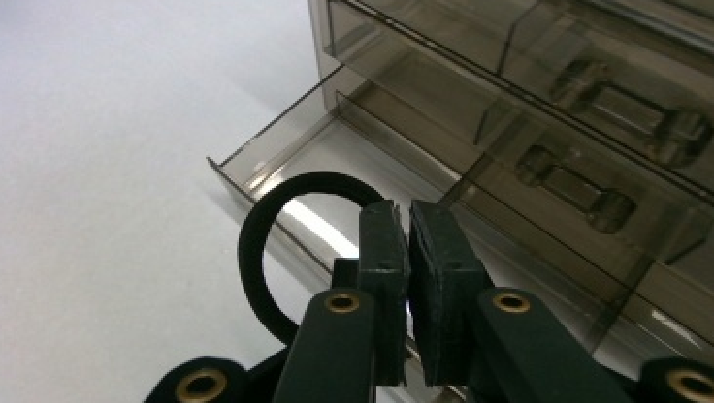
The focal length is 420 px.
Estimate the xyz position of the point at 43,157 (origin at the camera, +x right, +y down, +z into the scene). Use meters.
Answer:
(-0.156, -0.022, 0.213)

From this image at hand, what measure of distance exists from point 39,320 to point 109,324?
2.9cm

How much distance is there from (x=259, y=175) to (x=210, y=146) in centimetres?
3.3

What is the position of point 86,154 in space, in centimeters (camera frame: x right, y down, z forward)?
(-13.5, -2.4, 21.3)

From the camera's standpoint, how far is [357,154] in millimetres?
204

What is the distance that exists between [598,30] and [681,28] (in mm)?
16

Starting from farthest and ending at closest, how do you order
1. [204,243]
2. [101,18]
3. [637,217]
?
1. [101,18]
2. [204,243]
3. [637,217]

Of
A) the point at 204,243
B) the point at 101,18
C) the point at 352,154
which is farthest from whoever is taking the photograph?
the point at 101,18

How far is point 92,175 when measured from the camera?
0.674ft

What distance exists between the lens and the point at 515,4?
0.354 feet

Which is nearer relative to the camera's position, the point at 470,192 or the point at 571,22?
the point at 571,22

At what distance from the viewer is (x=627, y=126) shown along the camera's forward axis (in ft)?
0.317

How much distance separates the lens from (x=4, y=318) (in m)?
0.171

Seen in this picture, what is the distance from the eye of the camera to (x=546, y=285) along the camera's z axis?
6.52 inches

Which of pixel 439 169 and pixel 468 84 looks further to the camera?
pixel 439 169

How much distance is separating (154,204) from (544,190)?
0.541ft

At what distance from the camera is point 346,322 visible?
64 millimetres

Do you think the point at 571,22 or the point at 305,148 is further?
the point at 305,148

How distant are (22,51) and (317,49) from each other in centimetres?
19.8

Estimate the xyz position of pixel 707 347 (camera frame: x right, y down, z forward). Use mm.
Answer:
(120, 50, 140)

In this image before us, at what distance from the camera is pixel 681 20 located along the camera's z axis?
0.279ft

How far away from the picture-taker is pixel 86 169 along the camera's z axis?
0.207 m

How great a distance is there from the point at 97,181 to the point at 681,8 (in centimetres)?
22.6
